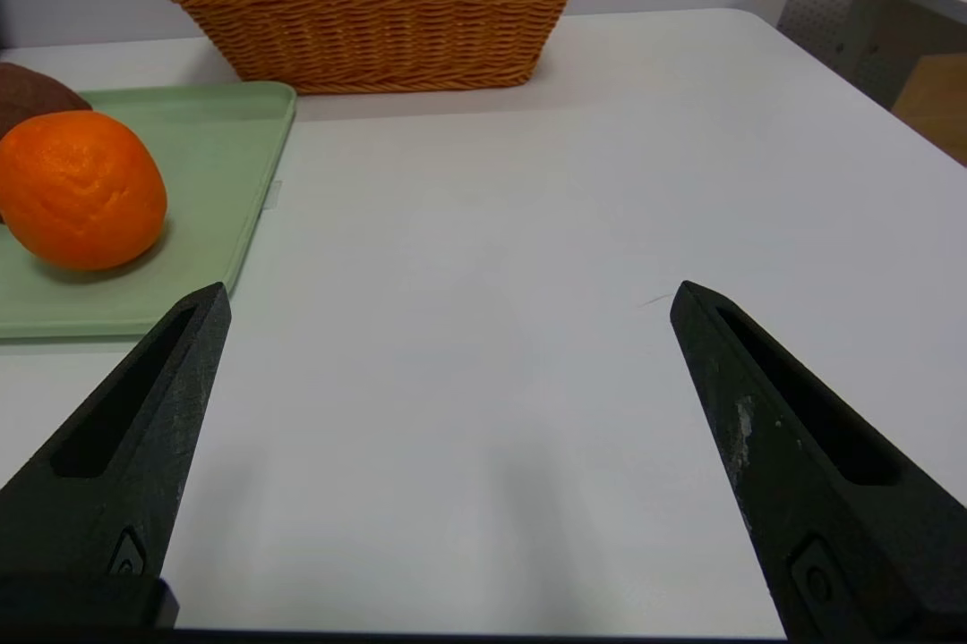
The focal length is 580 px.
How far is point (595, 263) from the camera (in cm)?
28.6
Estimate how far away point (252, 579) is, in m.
0.18
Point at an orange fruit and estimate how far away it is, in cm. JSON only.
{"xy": [77, 182], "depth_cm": 25.6}
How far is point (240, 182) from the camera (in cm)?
35.6
